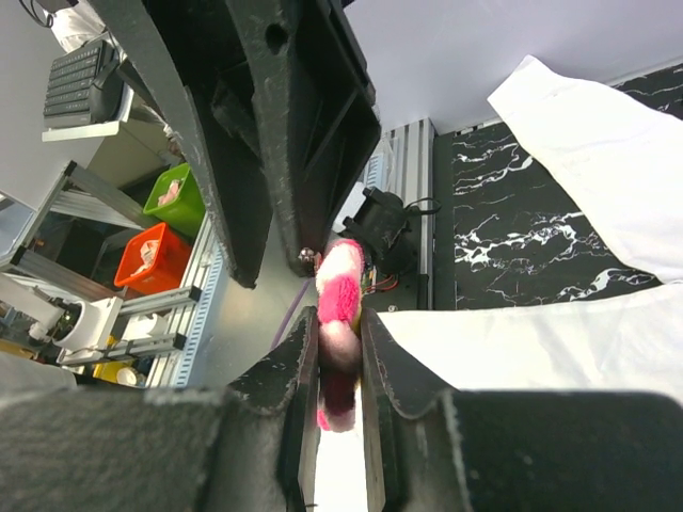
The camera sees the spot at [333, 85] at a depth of seventeen centimetres.
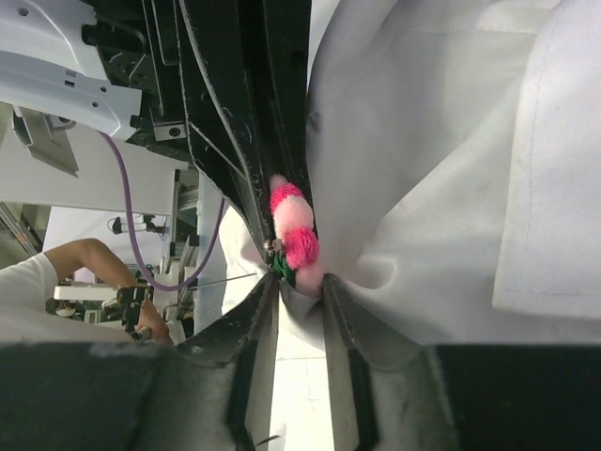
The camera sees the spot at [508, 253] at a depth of eleven centimetres.
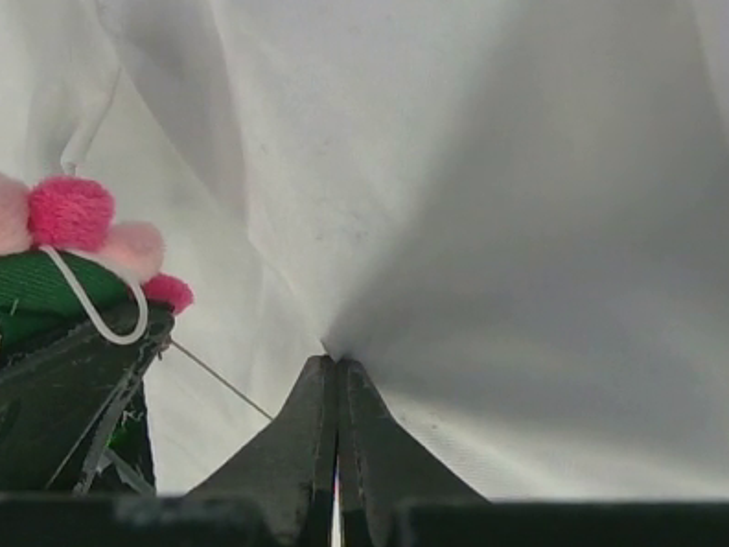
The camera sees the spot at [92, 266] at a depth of fourteen centimetres.
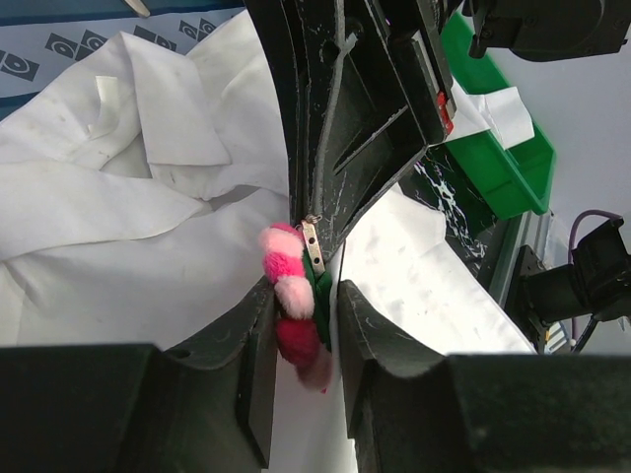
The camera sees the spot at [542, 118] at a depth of sixty-six centimetres.
